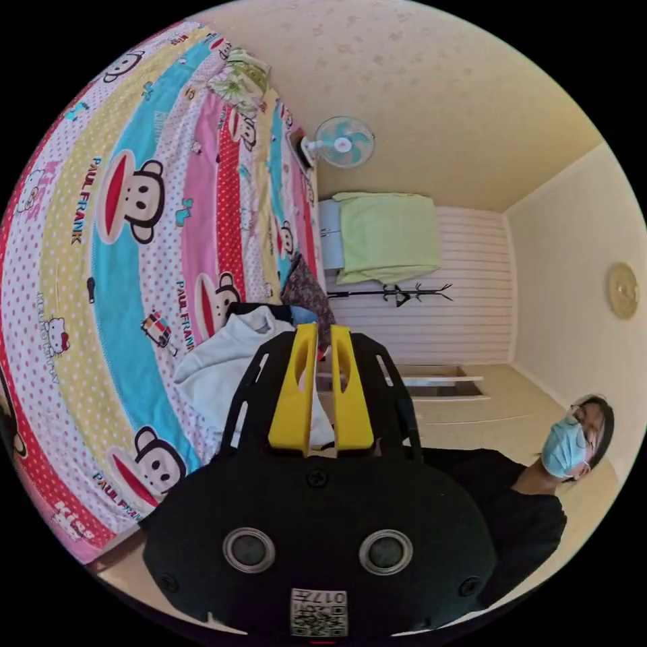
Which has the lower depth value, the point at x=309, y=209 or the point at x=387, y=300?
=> The point at x=309, y=209.
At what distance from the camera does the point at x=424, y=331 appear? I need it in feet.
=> 7.1 feet.
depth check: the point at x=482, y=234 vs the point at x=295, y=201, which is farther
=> The point at x=482, y=234.
